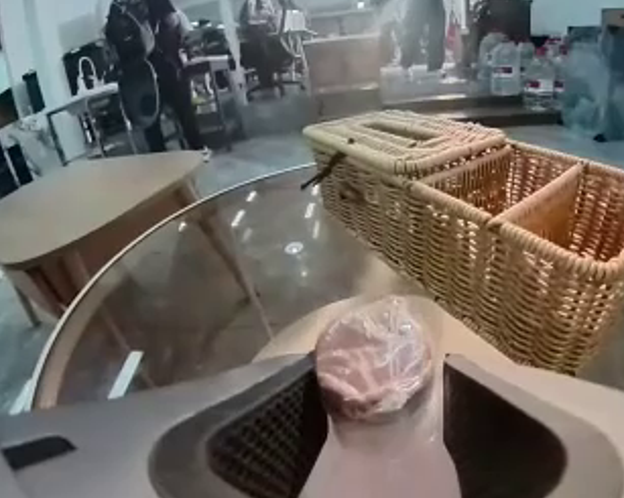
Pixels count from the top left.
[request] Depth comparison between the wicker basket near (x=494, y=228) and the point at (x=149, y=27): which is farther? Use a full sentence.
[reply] When the wicker basket near (x=494, y=228) and the point at (x=149, y=27) are compared by camera distance, the farther is the point at (x=149, y=27).
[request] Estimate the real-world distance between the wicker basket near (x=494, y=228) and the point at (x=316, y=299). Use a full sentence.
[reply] The direct distance between the wicker basket near (x=494, y=228) and the point at (x=316, y=299) works out to 0.499 m.
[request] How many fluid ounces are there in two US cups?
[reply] There are 16 US fluid ounces in two US cups.
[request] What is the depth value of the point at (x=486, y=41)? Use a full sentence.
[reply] The range from the camera to the point at (x=486, y=41) is 2.310 m.
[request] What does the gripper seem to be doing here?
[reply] It seems to be holding or handling a round, pinkish item that looks wrapped in clear plastic, though exactly what will be done with it isn't clear.
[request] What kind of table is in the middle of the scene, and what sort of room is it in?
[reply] It is a round glass-topped table in an indoor room that looks like a workspace, with desks and people in the background.
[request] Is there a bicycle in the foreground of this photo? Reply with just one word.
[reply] No
